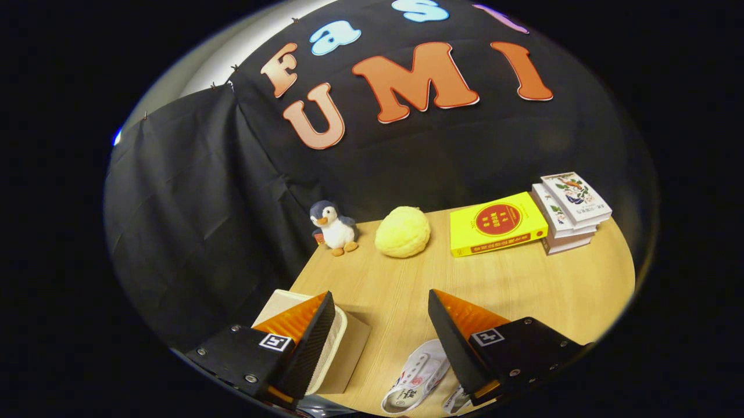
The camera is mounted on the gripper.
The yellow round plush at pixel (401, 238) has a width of 0.142 m.
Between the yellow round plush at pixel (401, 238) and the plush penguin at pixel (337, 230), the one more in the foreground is the yellow round plush.
